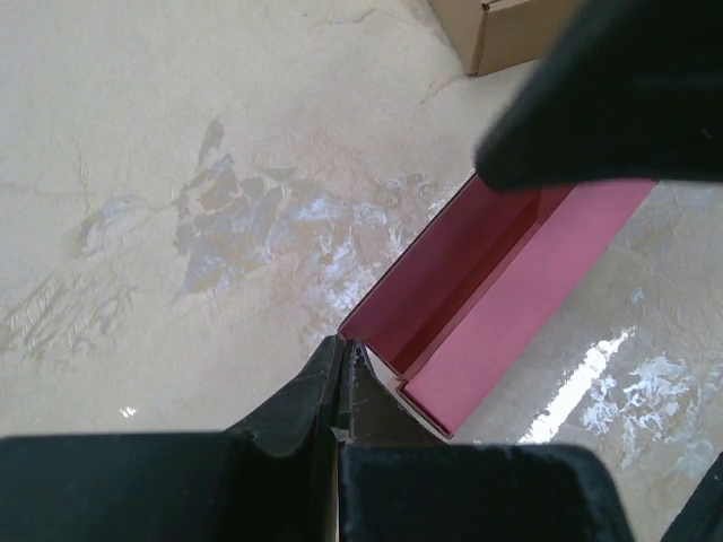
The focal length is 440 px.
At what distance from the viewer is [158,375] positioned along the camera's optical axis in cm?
24.9

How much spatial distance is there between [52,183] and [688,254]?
1.282ft

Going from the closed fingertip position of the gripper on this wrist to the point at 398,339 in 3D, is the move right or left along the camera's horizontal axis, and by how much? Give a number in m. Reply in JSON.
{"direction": "right", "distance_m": 0.019}

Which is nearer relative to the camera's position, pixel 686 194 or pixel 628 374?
pixel 628 374

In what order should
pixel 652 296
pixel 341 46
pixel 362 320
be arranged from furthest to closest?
pixel 341 46
pixel 652 296
pixel 362 320

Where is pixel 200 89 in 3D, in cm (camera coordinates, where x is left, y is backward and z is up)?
(11.5, -29.7, 12.6)

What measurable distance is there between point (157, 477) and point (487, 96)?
0.284 metres

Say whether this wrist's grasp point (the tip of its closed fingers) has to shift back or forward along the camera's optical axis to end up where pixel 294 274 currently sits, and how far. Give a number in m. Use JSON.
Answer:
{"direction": "forward", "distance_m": 0.107}

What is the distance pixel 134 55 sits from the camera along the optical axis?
12.29 inches

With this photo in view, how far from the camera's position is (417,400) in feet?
0.481

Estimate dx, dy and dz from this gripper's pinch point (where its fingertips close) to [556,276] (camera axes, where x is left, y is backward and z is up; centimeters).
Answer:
(-7.5, -0.8, 2.4)

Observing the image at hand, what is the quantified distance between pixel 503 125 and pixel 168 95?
287mm

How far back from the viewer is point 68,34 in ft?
1.066

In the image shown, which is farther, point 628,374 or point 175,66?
point 175,66

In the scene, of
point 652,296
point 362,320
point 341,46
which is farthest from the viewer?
point 341,46

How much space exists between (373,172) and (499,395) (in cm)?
14.6

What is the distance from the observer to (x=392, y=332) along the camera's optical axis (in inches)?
6.06

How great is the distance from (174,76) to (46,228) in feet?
0.435

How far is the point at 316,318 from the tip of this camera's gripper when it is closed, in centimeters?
10.1

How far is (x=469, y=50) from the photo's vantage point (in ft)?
0.848

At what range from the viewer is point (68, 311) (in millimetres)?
266

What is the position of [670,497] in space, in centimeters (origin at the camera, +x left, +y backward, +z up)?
(-14.2, -20.5, -10.5)

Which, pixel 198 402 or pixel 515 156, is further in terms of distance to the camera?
pixel 198 402

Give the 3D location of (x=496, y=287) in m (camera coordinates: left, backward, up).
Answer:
(-0.045, -0.154, -0.004)

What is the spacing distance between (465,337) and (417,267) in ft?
0.097

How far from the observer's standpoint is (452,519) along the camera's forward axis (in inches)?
1.17

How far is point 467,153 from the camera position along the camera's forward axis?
263mm
